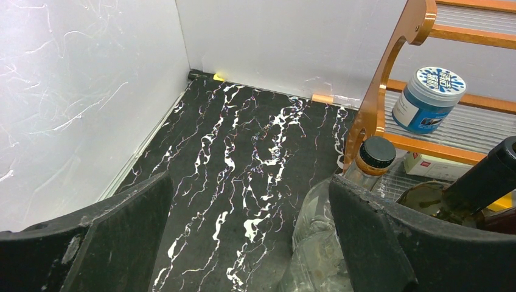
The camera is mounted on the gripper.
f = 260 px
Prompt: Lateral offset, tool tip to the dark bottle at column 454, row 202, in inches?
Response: right 6.9 in

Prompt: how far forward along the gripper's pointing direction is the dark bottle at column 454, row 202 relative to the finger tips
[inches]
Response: approx. 1.0 in

